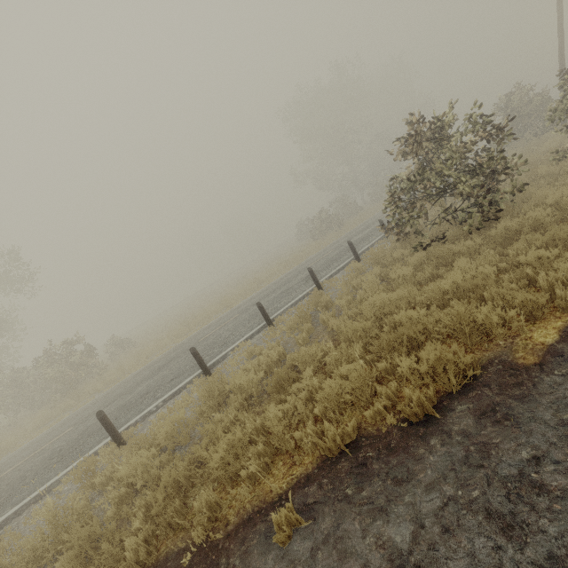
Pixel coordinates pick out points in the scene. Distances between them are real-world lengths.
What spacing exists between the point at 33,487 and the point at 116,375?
1051cm

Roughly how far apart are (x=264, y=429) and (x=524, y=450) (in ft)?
11.5

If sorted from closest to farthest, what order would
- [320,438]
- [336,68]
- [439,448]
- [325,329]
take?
[439,448] < [320,438] < [325,329] < [336,68]

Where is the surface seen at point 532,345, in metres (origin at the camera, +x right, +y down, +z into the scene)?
(3.34, 0.83, 3.81)

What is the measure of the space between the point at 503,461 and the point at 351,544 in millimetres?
1696

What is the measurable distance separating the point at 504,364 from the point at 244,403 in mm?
4400

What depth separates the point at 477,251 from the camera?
22.4 feet

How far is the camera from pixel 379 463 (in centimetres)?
338

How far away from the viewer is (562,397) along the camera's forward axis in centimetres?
305

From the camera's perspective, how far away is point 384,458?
3.41 meters

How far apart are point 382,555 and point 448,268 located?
6.04 metres

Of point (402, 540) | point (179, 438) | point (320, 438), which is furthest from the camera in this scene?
point (179, 438)

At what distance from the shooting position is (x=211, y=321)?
54.8ft

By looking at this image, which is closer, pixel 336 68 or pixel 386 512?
pixel 386 512

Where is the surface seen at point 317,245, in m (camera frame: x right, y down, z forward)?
(2.82, -3.27, 24.03)

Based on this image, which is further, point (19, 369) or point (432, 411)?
point (19, 369)

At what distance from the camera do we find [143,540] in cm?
384

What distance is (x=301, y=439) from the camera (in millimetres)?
4176

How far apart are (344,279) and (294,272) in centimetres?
634

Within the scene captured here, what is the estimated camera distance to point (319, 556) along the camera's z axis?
282 centimetres

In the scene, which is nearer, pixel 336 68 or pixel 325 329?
pixel 325 329

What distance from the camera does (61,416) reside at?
13.6 m
